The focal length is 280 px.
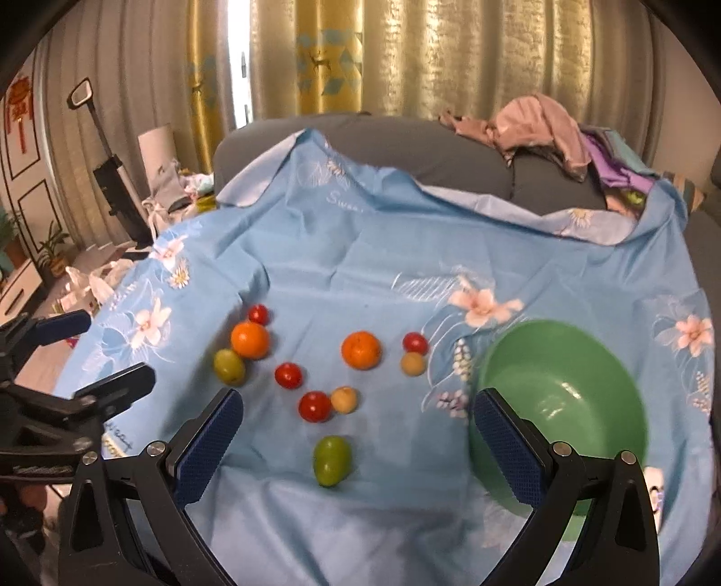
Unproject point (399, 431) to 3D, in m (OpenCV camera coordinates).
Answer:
(0.038, 0.115, 0.242)

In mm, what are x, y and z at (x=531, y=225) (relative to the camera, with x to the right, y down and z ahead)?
(366, -179, 488)

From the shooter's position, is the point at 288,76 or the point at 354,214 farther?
the point at 288,76

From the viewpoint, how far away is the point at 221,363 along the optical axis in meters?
0.266

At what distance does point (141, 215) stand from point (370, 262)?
1332mm

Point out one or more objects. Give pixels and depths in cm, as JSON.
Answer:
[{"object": "grey sofa", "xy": [405, 149], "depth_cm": 53.0}, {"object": "blue flowered cloth", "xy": [342, 270], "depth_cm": 37.4}, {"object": "empty green bowl", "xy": [563, 383], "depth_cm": 25.1}]

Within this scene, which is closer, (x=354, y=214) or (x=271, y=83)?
(x=354, y=214)

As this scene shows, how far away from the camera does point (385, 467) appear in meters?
0.214

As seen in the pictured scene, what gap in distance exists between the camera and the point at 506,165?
0.506 meters

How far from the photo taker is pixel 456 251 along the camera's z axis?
46.0 centimetres

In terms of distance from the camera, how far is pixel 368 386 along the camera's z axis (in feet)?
0.929

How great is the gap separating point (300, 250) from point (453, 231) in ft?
0.997

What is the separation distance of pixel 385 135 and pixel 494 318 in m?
0.474

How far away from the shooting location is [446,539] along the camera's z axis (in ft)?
0.501

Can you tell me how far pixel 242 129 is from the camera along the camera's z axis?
0.601 meters

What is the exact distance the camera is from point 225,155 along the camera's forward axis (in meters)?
0.598

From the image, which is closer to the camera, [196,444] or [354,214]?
[196,444]

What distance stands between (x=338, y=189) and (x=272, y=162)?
17.5 centimetres
